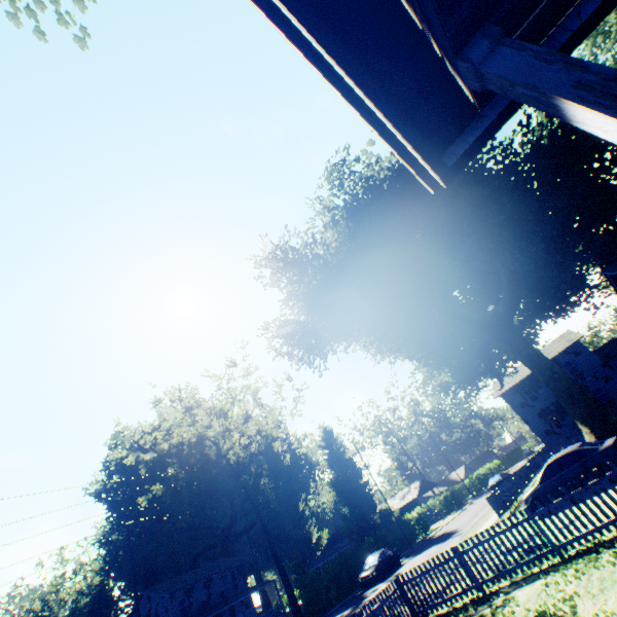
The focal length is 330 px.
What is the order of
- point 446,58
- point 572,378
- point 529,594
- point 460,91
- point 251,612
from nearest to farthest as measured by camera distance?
1. point 446,58
2. point 460,91
3. point 529,594
4. point 572,378
5. point 251,612

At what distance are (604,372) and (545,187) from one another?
28027 mm

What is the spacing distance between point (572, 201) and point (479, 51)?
24.9 meters

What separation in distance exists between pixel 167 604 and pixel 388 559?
26.9 metres

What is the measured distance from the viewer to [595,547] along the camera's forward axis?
309 inches

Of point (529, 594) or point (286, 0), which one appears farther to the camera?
point (529, 594)

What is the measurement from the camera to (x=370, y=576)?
80.5ft

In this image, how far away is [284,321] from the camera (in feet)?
86.7

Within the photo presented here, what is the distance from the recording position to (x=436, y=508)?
63.3 metres

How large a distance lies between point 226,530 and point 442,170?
65.6 meters

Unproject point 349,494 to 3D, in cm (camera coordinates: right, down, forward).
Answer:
(554, 2528, 4414)

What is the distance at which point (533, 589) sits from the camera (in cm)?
777

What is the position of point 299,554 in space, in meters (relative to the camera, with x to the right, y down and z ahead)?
(-1.75, 50.50, 66.22)

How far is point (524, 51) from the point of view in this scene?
6.24 ft

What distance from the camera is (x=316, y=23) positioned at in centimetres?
200

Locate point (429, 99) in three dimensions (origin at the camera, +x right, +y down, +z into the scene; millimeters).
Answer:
(887, -1530, 2448)

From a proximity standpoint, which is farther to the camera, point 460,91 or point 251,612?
point 251,612

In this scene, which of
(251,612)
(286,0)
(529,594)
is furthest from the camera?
(251,612)

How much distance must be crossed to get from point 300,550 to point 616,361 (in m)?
61.6

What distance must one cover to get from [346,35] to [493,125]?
127 centimetres

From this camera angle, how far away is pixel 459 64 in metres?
2.16

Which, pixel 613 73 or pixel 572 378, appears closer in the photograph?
pixel 613 73

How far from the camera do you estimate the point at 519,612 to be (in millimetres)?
7082
